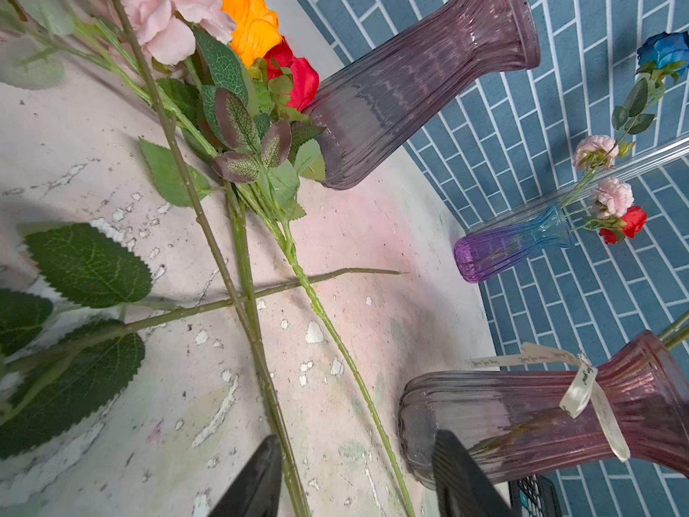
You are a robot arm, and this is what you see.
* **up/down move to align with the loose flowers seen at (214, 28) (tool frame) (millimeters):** up 128
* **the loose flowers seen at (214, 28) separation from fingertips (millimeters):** 241
